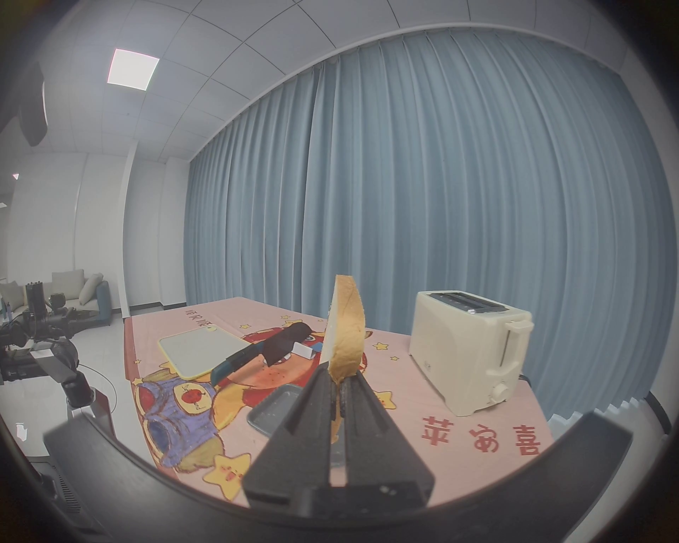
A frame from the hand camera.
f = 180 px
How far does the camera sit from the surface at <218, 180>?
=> 1.897 m
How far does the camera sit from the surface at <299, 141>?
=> 1.190 m
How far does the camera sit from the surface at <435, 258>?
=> 0.814 m
